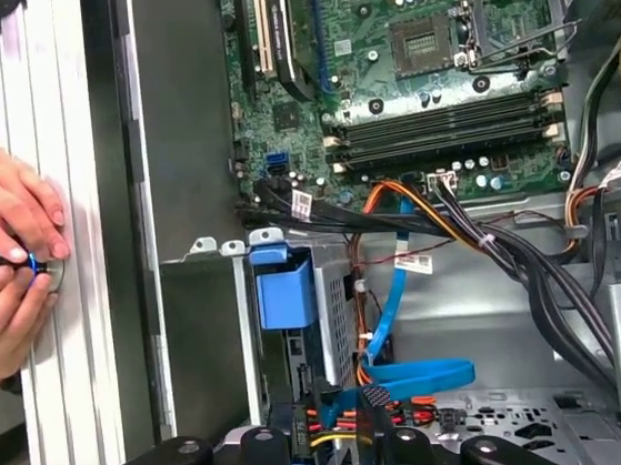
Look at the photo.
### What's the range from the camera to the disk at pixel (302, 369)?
209 millimeters.

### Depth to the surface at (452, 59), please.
320 millimeters.

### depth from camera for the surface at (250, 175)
366 millimeters.

